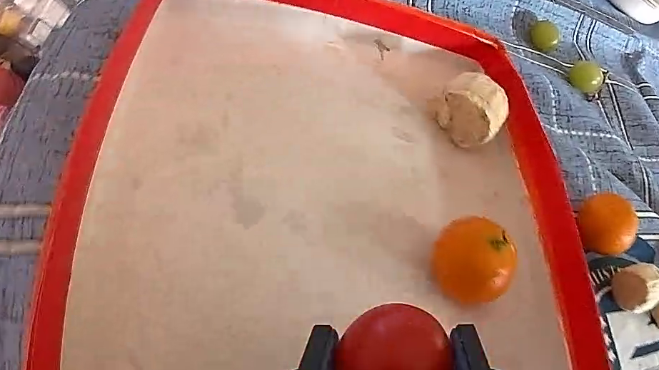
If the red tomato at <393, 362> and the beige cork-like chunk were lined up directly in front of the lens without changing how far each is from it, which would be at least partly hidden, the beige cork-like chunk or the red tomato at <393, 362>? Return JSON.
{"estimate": "the beige cork-like chunk"}
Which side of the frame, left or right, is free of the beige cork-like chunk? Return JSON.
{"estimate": "left"}
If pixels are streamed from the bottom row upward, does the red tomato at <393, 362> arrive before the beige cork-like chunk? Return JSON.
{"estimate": "yes"}
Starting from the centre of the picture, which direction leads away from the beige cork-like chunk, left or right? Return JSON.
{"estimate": "left"}
